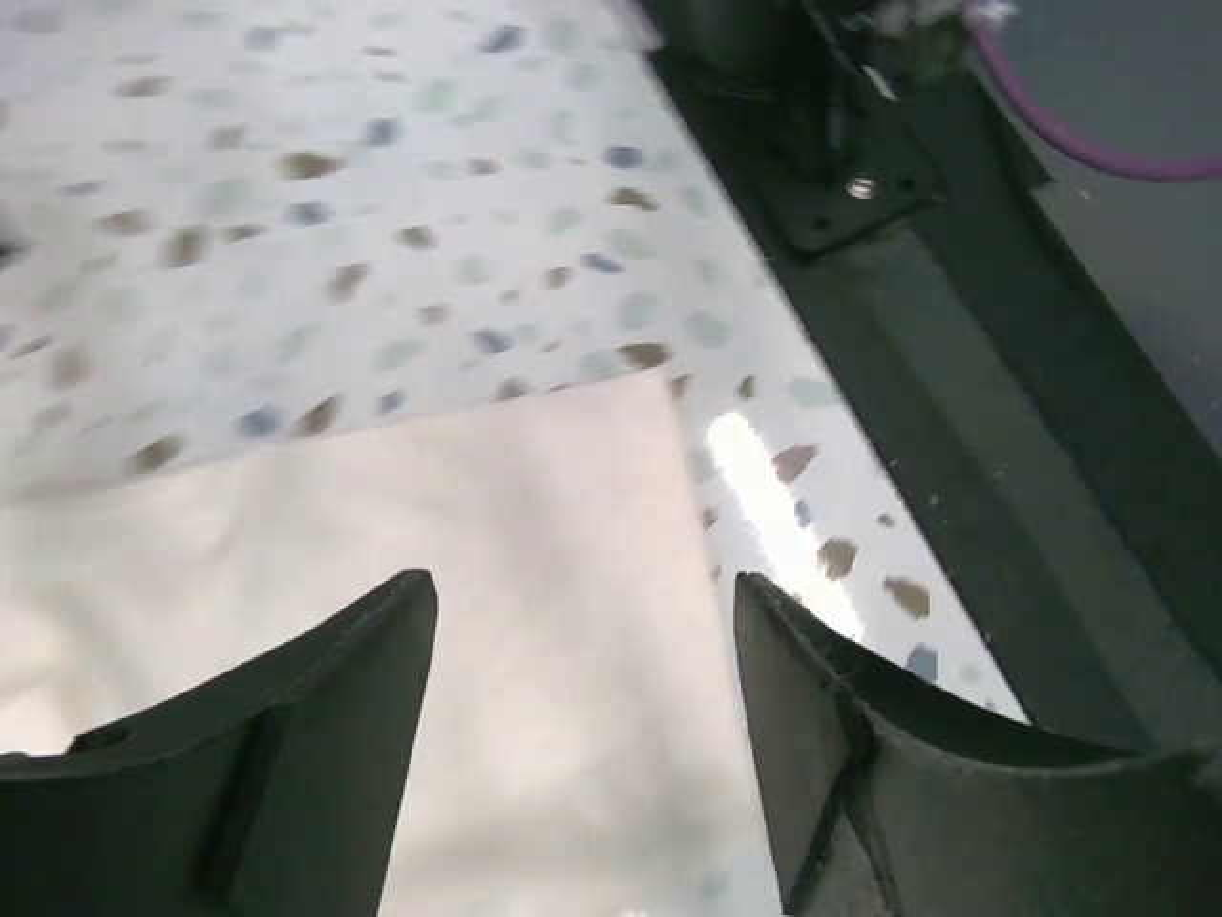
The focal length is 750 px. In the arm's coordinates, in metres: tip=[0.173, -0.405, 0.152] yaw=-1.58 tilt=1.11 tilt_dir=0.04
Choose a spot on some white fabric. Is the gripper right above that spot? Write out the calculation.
White fabric: at (579, 782)
Spot straight below the gripper: (635, 624)
Error right in the picture ≈ -0.020 m
Error up in the picture ≈ -0.056 m
Picture right, in the arm's axes = (cos(yaw), sin(yaw)) = (cos(-1.58), sin(-1.58)) = (-0.009, -1.000)
Picture up, in the arm's axes = (-sin(yaw), cos(yaw)) = (1.000, -0.009)
Move = error right · picture right + error up · picture up = -0.020 · (-0.009, -1.000) + (-0.056) · (1.000, -0.009) = (-0.056, 0.021) m
Goal = tip + move = (0.173, -0.405) + (-0.056, 0.021) = (0.117, -0.384) m
Length of the move = √((-0.056)² + 0.021²) = 0.060 m
Lined up (within 0.02 m)? 0.060 ≥ 0.02, so no
